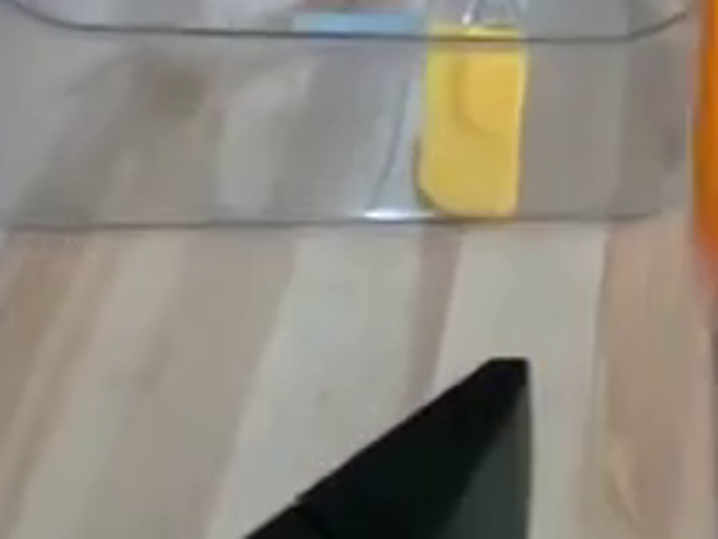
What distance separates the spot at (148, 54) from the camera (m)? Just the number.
0.286
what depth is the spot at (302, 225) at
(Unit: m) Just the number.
0.356
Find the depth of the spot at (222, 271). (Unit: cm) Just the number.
34.5
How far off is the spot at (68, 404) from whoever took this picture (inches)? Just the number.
12.5
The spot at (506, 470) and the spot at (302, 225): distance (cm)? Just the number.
26.9
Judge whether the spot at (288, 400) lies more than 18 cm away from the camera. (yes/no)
Yes.
